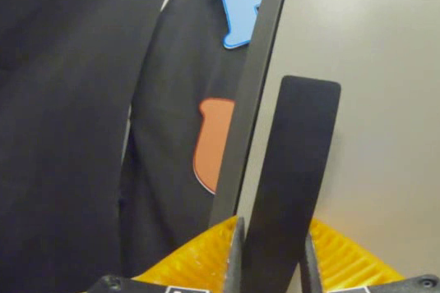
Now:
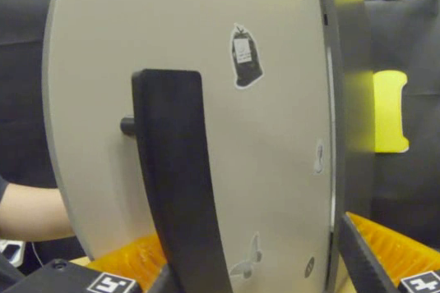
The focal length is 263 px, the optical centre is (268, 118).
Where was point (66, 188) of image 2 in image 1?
moved
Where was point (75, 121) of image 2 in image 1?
moved
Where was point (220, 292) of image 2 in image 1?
moved
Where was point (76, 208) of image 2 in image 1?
moved
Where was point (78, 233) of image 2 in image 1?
moved
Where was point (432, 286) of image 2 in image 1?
on the gripper
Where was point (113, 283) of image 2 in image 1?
on the gripper
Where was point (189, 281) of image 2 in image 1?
on the gripper
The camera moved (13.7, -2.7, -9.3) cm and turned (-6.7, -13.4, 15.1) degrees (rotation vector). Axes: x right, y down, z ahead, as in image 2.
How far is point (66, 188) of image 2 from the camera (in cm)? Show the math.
Match in image 1: it moved, so can't triangulate
Estimated depth ≈ 7.7 cm
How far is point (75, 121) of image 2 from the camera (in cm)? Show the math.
Match in image 1: it moved, so can't triangulate
Estimated depth ≈ 8.2 cm
